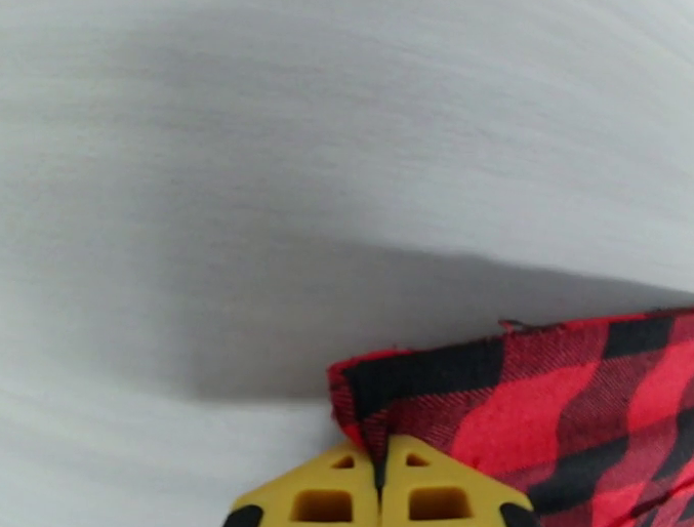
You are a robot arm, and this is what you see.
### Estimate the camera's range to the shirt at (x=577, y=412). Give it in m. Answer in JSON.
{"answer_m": 0.114}

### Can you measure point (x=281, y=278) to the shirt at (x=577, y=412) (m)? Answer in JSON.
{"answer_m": 0.098}

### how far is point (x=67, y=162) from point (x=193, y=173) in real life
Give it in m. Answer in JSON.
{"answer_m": 0.033}

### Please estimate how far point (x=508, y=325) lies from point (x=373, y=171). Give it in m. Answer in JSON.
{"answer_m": 0.053}

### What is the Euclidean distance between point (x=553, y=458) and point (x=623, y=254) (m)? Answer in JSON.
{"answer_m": 0.068}

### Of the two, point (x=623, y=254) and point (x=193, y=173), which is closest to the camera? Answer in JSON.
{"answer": "point (x=193, y=173)"}

